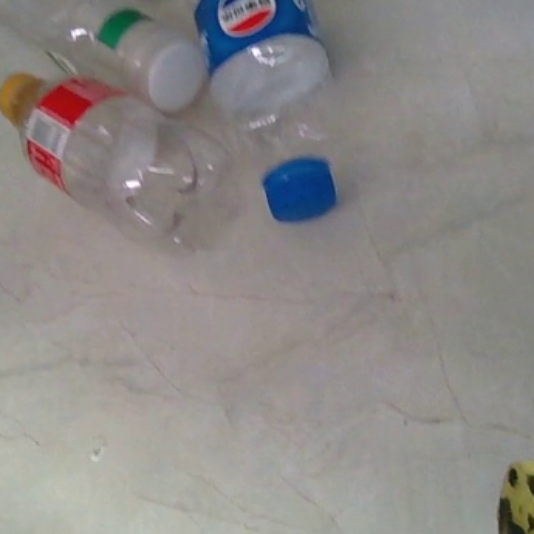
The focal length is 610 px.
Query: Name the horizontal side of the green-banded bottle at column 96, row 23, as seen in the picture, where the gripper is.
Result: right
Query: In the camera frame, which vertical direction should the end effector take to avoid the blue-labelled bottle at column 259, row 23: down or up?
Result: down
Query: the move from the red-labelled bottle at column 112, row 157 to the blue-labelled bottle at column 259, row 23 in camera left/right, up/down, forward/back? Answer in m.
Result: right by 0.066, up by 0.056, back by 0.012
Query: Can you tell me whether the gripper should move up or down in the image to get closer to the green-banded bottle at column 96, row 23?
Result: up
